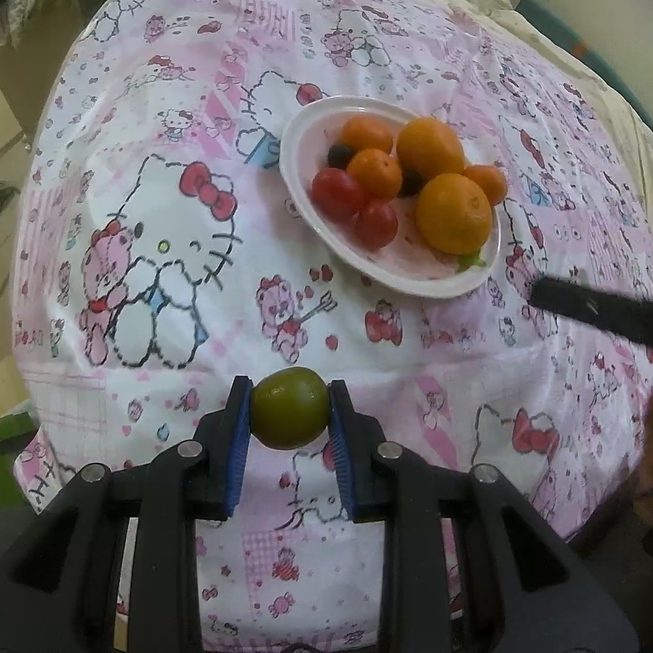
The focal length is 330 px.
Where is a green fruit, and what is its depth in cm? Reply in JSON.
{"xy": [290, 404], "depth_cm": 10.5}
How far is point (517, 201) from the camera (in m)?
0.258
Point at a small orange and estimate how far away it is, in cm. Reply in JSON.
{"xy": [454, 219], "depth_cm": 20.0}
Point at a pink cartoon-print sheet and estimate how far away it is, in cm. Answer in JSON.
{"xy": [170, 271], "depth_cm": 17.6}
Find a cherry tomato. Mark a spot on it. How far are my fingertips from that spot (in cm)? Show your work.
Where the fingertips would meet: at (287, 391), depth ≈ 13.1 cm
Cherry tomato: at (337, 195), depth ≈ 20.8 cm
Forward = object depth - fingertip depth = 20.8 - 13.1 = 7.7 cm
Right of the fingertips ≈ 3.4 cm
Down from the fingertips ≈ -10.9 cm
Total distance = √(forward² + right² + down²) = √(7.7² + 3.4² + (-10.9)²) = 13.8 cm
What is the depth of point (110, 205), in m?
0.178
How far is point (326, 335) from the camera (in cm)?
19.5
